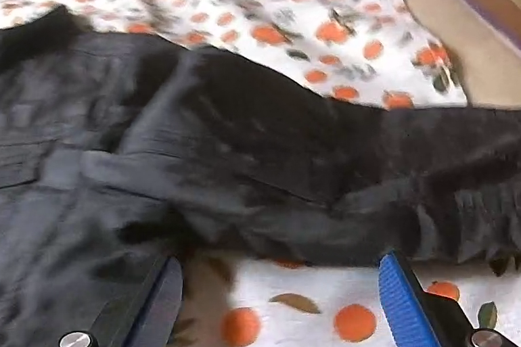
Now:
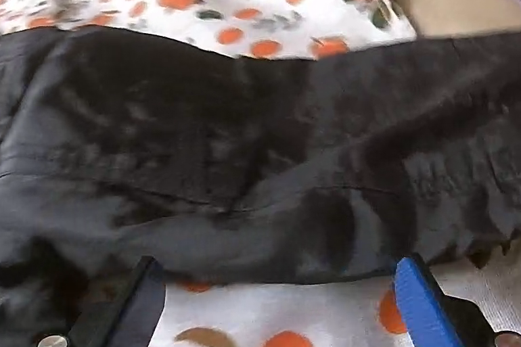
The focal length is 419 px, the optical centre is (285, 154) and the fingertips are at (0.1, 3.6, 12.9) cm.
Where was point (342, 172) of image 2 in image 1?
[413, 192]
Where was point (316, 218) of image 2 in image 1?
[394, 221]
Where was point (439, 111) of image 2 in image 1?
[480, 162]
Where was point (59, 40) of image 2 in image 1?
[177, 51]
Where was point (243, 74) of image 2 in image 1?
[333, 112]
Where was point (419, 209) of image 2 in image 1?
[462, 226]
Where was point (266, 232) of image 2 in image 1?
[362, 224]
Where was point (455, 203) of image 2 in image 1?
[487, 225]
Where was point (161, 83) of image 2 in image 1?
[275, 106]
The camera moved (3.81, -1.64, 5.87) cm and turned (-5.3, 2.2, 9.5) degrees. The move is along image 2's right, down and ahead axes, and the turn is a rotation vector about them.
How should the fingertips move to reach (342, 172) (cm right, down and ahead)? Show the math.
Match in image 1: (413, 192)
Lens distortion: too large to triangulate
Depth by eye ≈ 15.7 cm
Right of the camera = (x − centre x) × depth / focal length = (342 − 285) × 15.7 / 419 = 2.1 cm
Down from the camera = (y − centre y) × depth / focal length = (172 − 154) × 15.7 / 419 = 0.7 cm
Offset = (right, down, depth) − fingertips = (2.1, 0.7, 15.7) − (0.1, 3.6, 12.9) = (2.0, -2.9, 2.8) cm
Between the fingers? no
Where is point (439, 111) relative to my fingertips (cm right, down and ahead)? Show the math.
Match in image 1: (480, 162)
Lens distortion: too large to triangulate
Depth by eye ≈ 17.2 cm
Right of the camera ≈ 6.7 cm
Down from the camera ≈ -1.8 cm
Offset = (right, down, depth) − fingertips = (6.7, -1.8, 17.2) − (0.1, 3.6, 12.9) = (6.6, -5.4, 4.3) cm
Between the fingers? no
